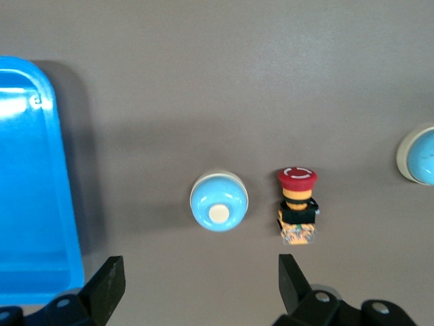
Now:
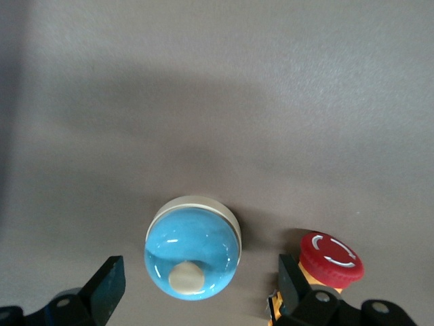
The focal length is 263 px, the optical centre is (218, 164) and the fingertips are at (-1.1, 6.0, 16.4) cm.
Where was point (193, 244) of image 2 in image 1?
[216, 195]
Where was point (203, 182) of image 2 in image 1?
[211, 161]
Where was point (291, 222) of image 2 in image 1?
[270, 167]
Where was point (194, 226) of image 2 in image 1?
[214, 185]
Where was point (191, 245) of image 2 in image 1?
[215, 196]
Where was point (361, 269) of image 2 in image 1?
[316, 176]
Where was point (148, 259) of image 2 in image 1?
[194, 212]
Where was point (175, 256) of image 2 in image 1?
[209, 204]
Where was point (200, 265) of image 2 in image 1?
[224, 205]
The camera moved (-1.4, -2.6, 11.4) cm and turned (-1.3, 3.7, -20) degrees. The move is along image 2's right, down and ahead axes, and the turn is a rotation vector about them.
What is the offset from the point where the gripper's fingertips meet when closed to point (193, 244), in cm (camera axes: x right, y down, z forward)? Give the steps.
In image 1: (216, 195)
Lens distortion: small
Corrected for the turn = (216, 195) rotated by (1.3, -3.7, 20) degrees = (190, 184)
Disparity in y = 184 - 244 = -60 px
Pixels from centre = 184 - 164 = 20 px
Depth = (focal length * move down - pixels from centre * move ahead) / disparity = (263 * (-2.6) - 20 * 11.4) / (-60) = (-683.8 - 228) / (-60) = -911.8 / (-60) = 15.2 cm
Right of the camera = (x - centre x) * depth / focal length = (193 - 218) * 15.2 / 263 = -1.4 cm
Down from the camera = (y - centre y) * depth / focal length = (244 - 164) * 15.2 / 263 = 4.6 cm
Offset = (right, down, depth) - fingertips = (-1.4, 4.6, 15.2) - (-1.1, 6.0, 16.4) = (-0.3, -1.4, -1.2) cm
Between the fingers? maybe
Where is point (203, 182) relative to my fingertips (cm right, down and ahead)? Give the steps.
In image 1: (211, 161)
Lens distortion: small
Corrected for the turn = (211, 161) rotated by (1.3, -3.7, 20) degrees = (197, 150)
Disparity in y = 150 - 182 = -32 px
Pixels from centre = 150 - 164 = -14 px
Depth = (focal length * move down - pixels from centre * move ahead) / disparity = (263 * (-2.6) - (-14) * 11.4) / (-32) = (-683.8 - (-159.6)) / (-32) = -524.2 / (-32) = 16.4 cm
Right of the camera = (x - centre x) * depth / focal length = (203 - 218) * 16.4 / 263 = -0.9 cm
Down from the camera = (y - centre y) * depth / focal length = (182 - 164) * 16.4 / 263 = 1.1 cm
Offset = (right, down, depth) - fingertips = (-0.9, 1.1, 16.4) - (-1.1, 6.0, 16.4) = (0.2, -4.9, 0.0) cm
Between the fingers? no
